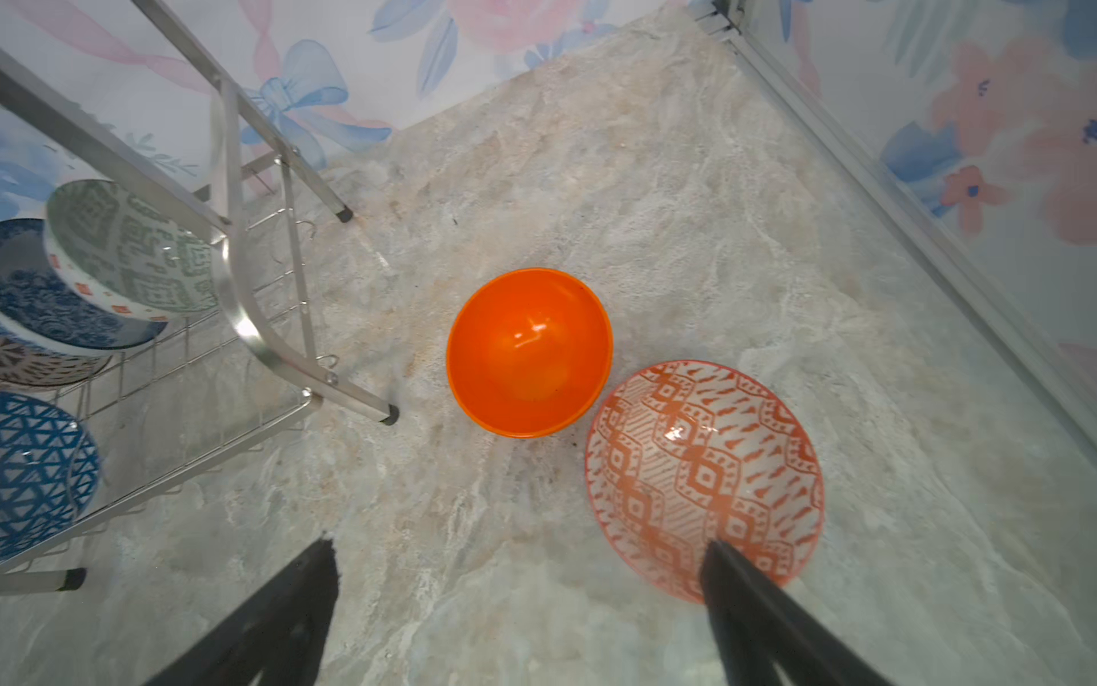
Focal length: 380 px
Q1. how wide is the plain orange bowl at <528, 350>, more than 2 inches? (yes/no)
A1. yes

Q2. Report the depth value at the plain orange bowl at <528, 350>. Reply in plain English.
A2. 11.6 inches, roughly.

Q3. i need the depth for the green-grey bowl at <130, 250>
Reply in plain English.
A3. 13.4 inches or so.

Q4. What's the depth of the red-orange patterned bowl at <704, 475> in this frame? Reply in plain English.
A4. That's 9.9 inches.

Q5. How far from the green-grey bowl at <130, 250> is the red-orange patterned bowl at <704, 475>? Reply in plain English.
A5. Around 19.7 inches.

